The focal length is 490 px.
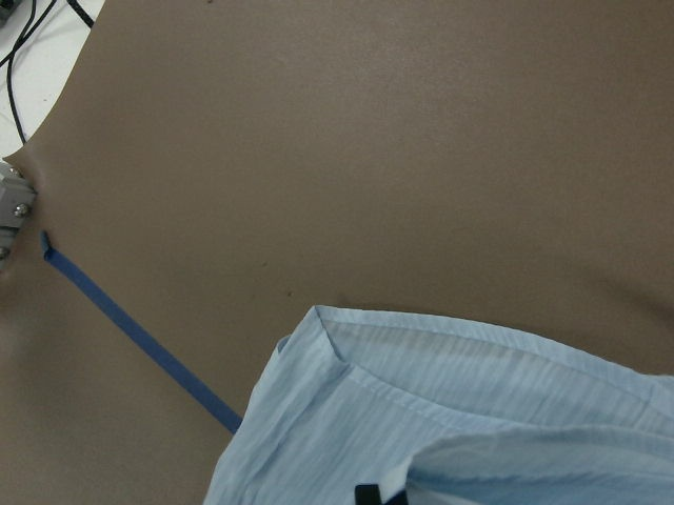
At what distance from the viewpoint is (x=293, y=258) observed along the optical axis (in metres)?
0.249

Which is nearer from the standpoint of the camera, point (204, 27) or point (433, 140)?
point (433, 140)

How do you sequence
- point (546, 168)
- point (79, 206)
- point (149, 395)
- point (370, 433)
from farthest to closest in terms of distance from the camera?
point (79, 206) → point (149, 395) → point (370, 433) → point (546, 168)

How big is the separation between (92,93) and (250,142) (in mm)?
126

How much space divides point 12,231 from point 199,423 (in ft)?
0.586

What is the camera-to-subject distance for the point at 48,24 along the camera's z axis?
48.5cm

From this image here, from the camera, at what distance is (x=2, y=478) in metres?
0.317

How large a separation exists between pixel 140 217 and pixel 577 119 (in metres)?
0.236

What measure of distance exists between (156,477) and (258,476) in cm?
6.7

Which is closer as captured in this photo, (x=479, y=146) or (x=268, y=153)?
(x=479, y=146)

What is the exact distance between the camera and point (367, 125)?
0.782 ft

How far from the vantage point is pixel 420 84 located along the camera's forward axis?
0.751 ft

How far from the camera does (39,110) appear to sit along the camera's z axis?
482 millimetres

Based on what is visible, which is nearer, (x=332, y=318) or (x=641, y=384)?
(x=641, y=384)

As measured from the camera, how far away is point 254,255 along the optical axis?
10.14 inches

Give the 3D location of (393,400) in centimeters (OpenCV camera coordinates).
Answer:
(2.5, 6.9, 22.4)

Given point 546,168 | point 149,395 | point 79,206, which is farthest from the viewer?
point 79,206

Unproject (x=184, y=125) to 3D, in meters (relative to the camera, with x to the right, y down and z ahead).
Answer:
(-0.089, -0.073, 0.282)

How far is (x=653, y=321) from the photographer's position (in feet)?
0.616

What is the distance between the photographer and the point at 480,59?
0.219 metres

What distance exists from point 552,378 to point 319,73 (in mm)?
182

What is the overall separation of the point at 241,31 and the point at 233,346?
0.174 m

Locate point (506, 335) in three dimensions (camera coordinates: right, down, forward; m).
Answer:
(0.071, 0.036, 0.207)
